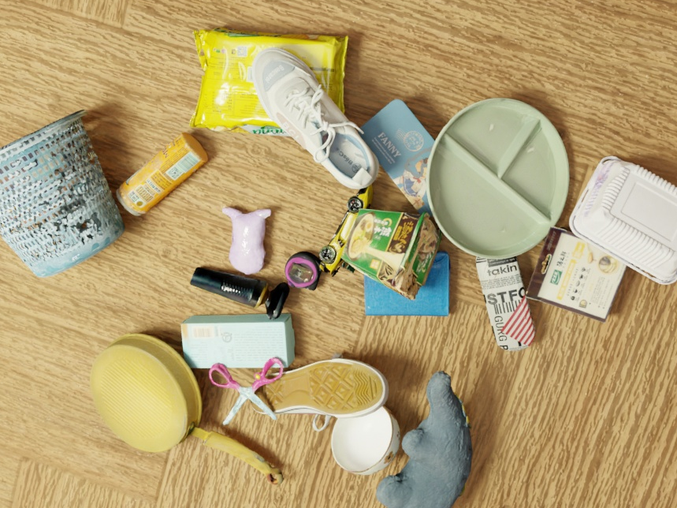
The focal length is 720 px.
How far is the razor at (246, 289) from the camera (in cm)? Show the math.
Edge pixels: (196, 267), (284, 305)
Actual size across the line of sight ≈ 15.1 cm
Apparent size = √((284 − 196)² + (305 − 267)²) = 96 px
Distance from the camera = focal length × actual size ÷ apparent size = 720 × 15.1 ÷ 96 = 113.2 cm
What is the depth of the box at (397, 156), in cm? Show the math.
Edge pixels: (360, 127), (429, 213)
Actual size across the line of sight ≈ 16.4 cm
Apparent size = √((429 − 360)² + (213 − 127)²) = 110 px
Distance from the camera = focal length × actual size ÷ apparent size = 720 × 16.4 ÷ 110 = 107.3 cm
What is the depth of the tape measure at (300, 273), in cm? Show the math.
Edge pixels: (303, 251), (303, 288)
Actual size across the line of sight ≈ 5.8 cm
Apparent size = 288 − 251 = 37 px
Distance from the camera = focal length × actual size ÷ apparent size = 720 × 5.8 ÷ 37 = 112.9 cm
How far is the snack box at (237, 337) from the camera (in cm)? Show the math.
Edge pixels: (181, 343), (295, 340)
Actual size across the line of sight ≈ 18.1 cm
Apparent size = √((295 − 181)² + (343 − 340)²) = 114 px
Distance from the camera = focal length × actual size ÷ apparent size = 720 × 18.1 ÷ 114 = 114.3 cm
